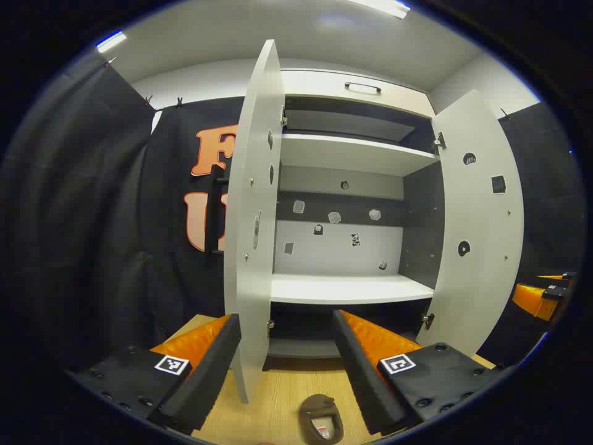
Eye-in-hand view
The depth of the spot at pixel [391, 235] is 79.1 cm.
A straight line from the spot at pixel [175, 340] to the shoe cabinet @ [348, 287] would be 56.8 cm long.
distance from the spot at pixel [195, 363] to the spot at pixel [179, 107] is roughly 153.0 cm
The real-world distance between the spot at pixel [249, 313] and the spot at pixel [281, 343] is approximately 35.3 cm.
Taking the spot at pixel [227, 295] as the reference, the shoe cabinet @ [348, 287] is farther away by 38.0 cm.
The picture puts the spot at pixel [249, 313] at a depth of 25.1 cm.
